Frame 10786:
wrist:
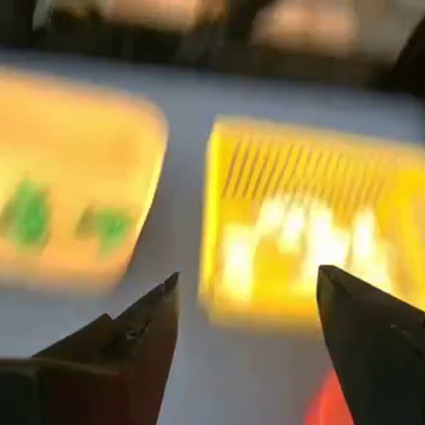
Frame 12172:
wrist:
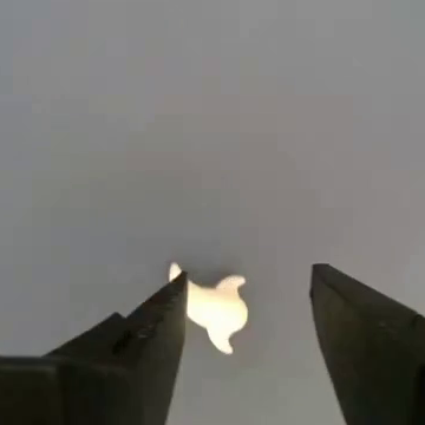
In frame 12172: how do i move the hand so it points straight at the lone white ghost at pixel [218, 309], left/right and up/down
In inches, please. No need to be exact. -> It needs 0 inches to the left and 1 inch down.
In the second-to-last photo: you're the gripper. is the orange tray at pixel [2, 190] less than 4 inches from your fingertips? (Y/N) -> N.
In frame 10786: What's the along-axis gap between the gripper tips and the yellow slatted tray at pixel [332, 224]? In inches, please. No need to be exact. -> I'd say 7 inches.
